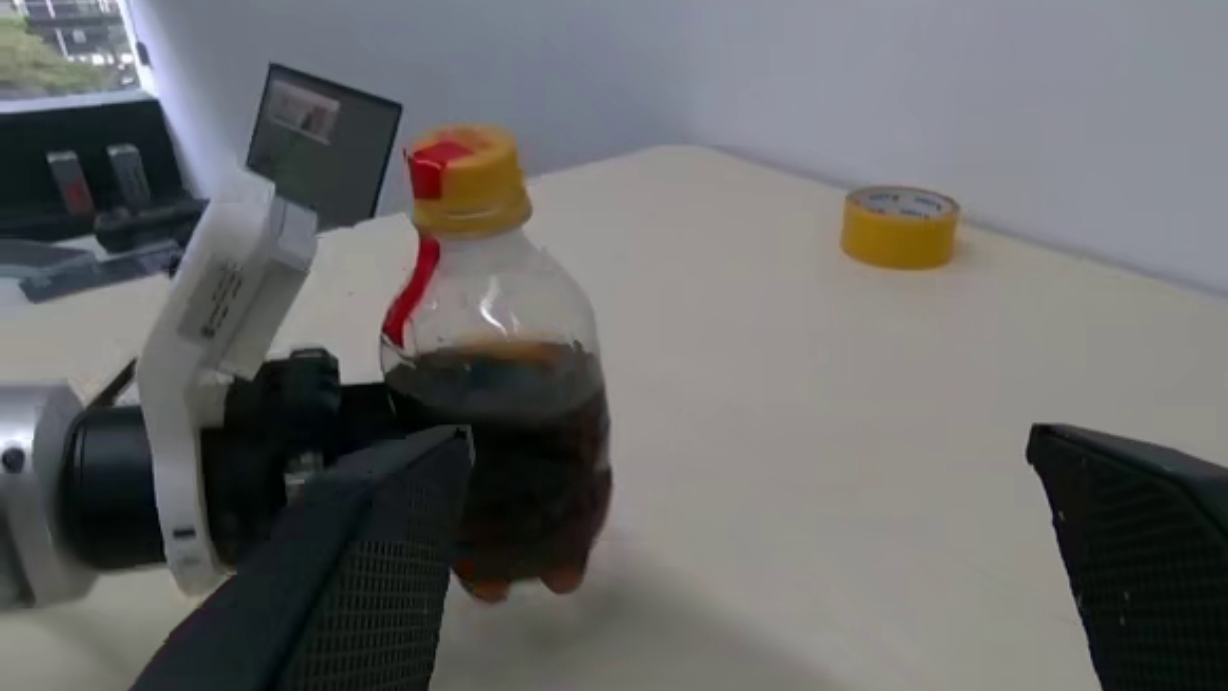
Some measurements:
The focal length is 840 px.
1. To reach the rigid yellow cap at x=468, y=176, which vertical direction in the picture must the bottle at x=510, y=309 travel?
up
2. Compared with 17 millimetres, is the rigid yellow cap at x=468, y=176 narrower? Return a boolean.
false
